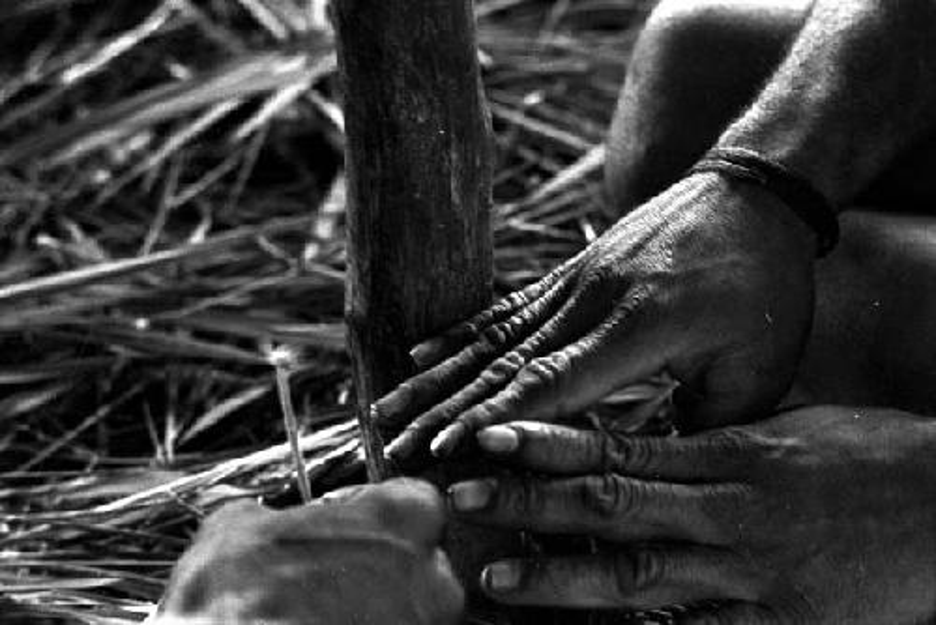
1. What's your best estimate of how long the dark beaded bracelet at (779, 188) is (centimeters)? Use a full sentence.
The longest measurement of the dark beaded bracelet at (779, 188) is around 6.2 cm.
